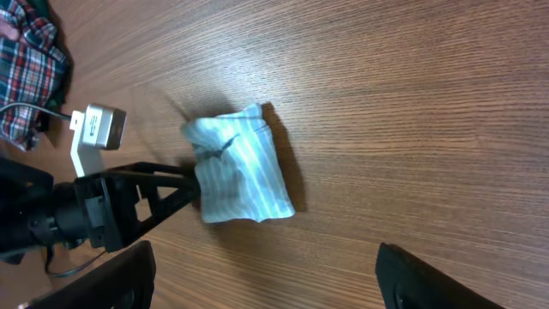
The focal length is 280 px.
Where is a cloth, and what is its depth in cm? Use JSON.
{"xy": [237, 170], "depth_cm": 29.1}
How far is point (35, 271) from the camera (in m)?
0.789
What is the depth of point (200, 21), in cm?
30.2
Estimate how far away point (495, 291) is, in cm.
21.3
